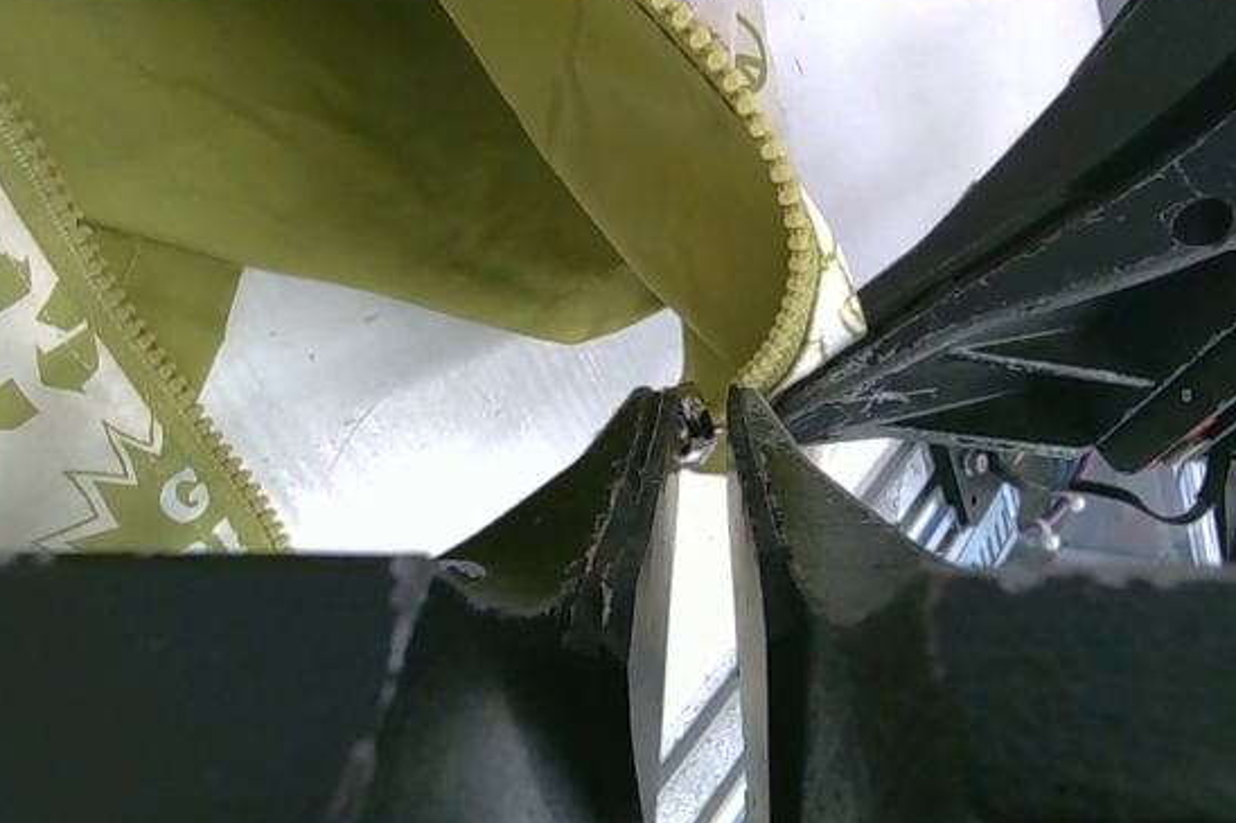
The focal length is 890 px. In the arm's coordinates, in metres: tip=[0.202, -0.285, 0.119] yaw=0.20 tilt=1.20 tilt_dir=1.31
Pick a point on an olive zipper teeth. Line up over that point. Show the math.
Olive zipper teeth: at (767, 368)
Where the gripper would land: (388, 402)
Gap right in the image ~ 0.003 m
Gap up in the image ~ 0.005 m
Image right, in the arm's axes = (cos(yaw), sin(yaw)) = (cos(0.20), sin(0.20)) = (0.980, 0.199)
Image up, in the arm's axes = (-sin(yaw), cos(yaw)) = (-0.199, 0.980)
Move = gap right * image right + gap up * image up = 0.003 * (0.980, 0.199) + 0.005 * (-0.199, 0.980) = (0.002, 0.005) m
New position = tip + move = (0.202, -0.285) + (0.002, 0.005) = (0.204, -0.280) m
Distance to move = sqrt(0.002**2 + 0.005**2) = 0.005 m
Lined up already (within 0.02 m)? 0.005 < 0.02, so yes
